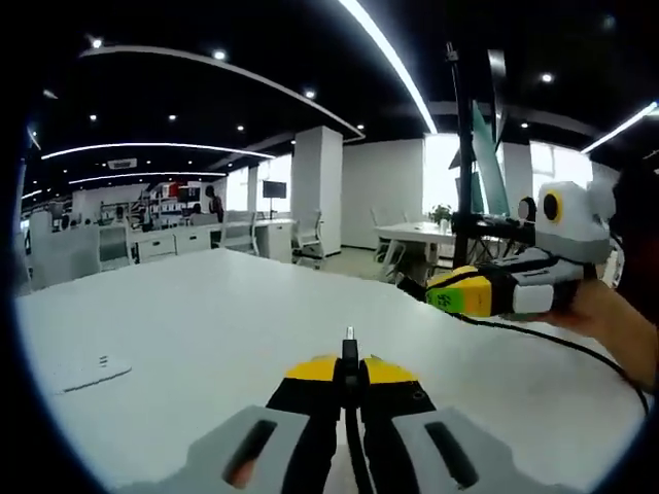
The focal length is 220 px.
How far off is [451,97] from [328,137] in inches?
95.92

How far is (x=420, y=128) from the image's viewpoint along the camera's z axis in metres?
3.985

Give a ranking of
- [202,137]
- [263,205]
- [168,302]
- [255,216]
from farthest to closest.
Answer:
[263,205]
[202,137]
[255,216]
[168,302]

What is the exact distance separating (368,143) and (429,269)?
12.169 feet

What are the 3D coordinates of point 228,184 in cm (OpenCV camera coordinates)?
(-362.2, -208.1, 571.7)

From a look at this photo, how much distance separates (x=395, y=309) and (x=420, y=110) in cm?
349.8

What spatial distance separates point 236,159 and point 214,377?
6679 millimetres

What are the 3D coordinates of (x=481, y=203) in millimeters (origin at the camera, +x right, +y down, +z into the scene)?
(741, -271, 1003)

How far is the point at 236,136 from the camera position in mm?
4189

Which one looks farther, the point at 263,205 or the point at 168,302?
the point at 263,205

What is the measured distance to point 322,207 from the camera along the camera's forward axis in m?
4.003

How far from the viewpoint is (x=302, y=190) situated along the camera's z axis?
413.7cm

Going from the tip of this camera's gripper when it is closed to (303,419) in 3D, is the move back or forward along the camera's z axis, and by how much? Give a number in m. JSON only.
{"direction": "back", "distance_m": 0.072}

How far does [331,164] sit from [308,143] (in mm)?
632

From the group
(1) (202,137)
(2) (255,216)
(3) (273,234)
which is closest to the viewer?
(2) (255,216)

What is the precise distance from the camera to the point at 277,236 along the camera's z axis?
272.0cm

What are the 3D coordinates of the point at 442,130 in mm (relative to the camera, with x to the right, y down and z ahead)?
(2080, -2652, 3826)

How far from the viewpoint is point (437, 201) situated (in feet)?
14.126

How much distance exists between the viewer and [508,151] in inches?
125.29

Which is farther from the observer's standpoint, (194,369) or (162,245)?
(162,245)

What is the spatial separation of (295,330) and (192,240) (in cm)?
207.6

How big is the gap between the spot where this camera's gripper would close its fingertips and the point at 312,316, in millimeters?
192

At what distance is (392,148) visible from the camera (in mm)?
4561

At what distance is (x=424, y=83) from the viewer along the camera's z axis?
2.316 m

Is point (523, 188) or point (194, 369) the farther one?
point (523, 188)

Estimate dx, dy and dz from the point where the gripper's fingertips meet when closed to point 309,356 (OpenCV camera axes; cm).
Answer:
(-3.7, 6.1, 8.8)

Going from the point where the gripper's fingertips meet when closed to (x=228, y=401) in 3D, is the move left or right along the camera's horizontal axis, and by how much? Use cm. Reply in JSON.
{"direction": "left", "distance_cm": 9.7}
